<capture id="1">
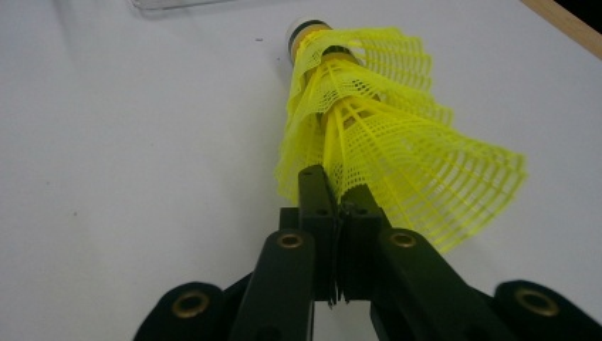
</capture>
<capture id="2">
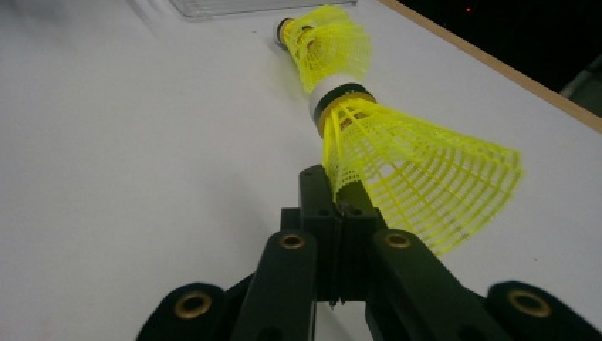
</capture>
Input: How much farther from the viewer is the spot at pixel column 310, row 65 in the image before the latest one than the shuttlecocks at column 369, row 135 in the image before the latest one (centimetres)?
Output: 2.7 cm
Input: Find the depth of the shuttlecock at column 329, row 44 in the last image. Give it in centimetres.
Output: 26.4 cm
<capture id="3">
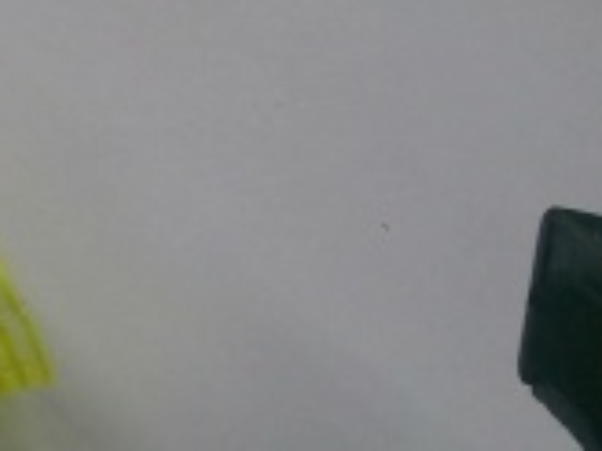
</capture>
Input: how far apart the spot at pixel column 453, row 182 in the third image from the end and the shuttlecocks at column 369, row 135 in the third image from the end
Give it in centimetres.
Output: 4.4 cm
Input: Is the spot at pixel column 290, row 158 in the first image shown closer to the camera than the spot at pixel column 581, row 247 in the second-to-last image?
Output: yes
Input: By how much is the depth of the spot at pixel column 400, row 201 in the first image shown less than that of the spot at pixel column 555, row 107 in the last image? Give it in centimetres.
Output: 16.1 cm
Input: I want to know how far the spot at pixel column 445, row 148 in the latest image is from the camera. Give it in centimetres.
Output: 24.1 cm
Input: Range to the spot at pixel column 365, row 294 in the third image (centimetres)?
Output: 19.3 cm
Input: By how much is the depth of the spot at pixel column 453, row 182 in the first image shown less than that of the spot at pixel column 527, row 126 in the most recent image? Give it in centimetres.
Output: 15.0 cm
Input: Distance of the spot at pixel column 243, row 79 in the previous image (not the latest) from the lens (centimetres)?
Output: 26.8 cm
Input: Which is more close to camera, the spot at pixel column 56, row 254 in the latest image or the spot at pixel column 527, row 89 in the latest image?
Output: the spot at pixel column 56, row 254 in the latest image
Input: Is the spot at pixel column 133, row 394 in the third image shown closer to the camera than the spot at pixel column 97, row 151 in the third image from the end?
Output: no
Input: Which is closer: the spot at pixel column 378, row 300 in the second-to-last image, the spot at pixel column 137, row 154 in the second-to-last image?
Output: the spot at pixel column 378, row 300 in the second-to-last image
